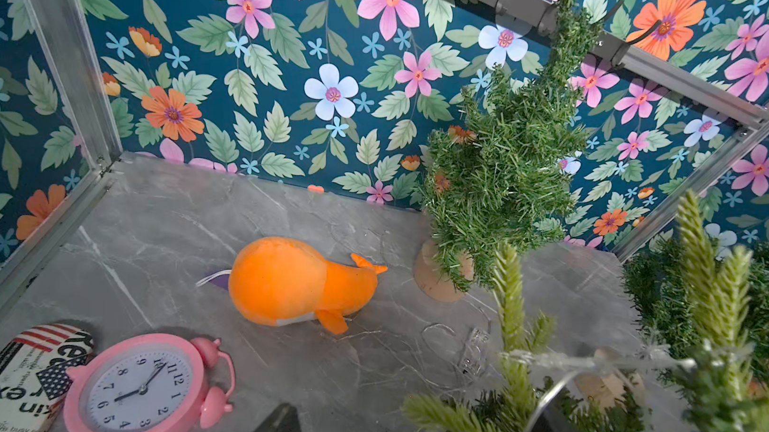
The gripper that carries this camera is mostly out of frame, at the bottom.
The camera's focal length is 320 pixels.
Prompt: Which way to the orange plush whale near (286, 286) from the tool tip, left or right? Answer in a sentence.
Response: With respect to the fingers, the orange plush whale near (286, 286) is located on the left.

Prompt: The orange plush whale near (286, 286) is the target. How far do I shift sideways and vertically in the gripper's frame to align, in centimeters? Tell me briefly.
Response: You'd move 16.1 cm left and 13.2 cm down.

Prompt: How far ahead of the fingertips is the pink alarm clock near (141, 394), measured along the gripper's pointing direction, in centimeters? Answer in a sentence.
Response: Along where the gripper points, the separation between its tips and the pink alarm clock near (141, 394) is 15.0 cm.

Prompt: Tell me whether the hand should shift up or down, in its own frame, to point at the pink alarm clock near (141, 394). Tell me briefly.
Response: Go down.

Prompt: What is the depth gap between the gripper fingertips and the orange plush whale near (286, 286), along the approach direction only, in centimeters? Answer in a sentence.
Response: Ignoring sideways offset, the orange plush whale near (286, 286) is ahead of the fingertips along the tool axis by 25.3 cm.

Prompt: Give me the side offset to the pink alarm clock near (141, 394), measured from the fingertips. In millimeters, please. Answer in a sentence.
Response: For the fingers to line up with the pink alarm clock near (141, 394), the hand should shift 274 mm left.

